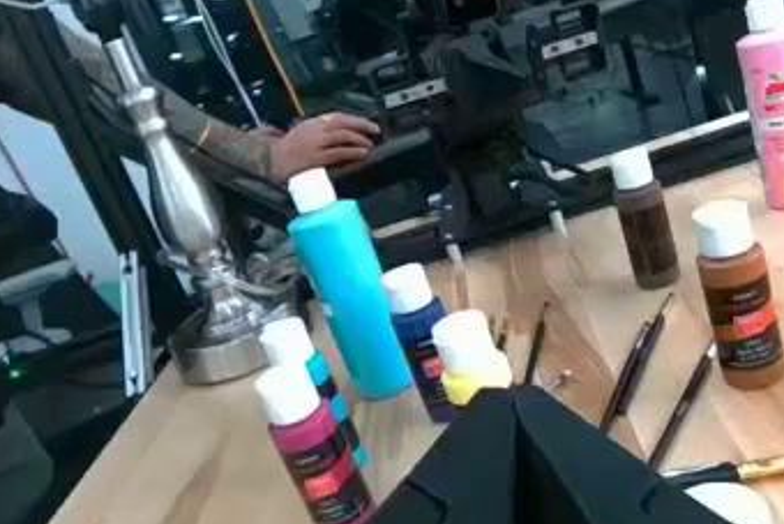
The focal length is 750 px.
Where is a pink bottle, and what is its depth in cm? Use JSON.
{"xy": [773, 45], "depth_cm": 54.6}
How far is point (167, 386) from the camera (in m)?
0.690
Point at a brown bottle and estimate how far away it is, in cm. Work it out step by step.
Position in the image: (734, 259)
Opposite edges: (719, 200), (756, 388)
Span in the image = sqrt((756 - 719)**2 + (388 - 200)**2) = 192 px
Real span ~ 10.3 cm
Depth = focal length * real span / span in the image = 750 * 10.3 / 192 = 40.2 cm
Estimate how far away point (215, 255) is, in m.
0.662
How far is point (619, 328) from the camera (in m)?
0.512
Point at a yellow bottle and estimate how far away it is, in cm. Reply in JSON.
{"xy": [476, 365], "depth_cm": 35.5}
